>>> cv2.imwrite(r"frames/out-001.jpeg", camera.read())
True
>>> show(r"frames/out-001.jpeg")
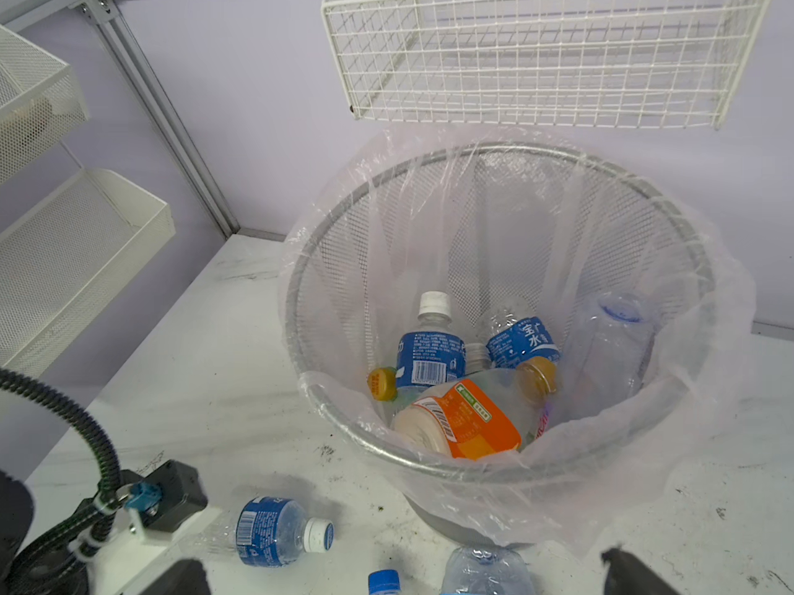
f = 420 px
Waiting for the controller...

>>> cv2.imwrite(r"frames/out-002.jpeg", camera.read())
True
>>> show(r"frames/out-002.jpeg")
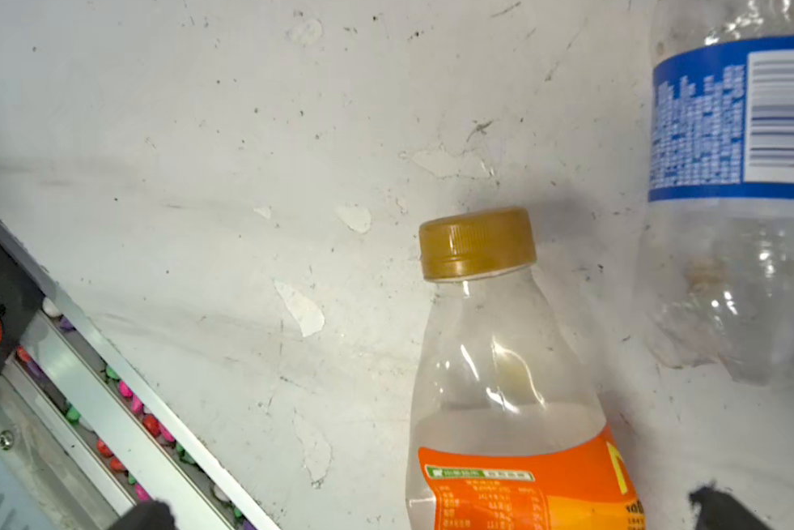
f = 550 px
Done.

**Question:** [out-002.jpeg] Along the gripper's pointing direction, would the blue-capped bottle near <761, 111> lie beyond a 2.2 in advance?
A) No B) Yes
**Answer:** B

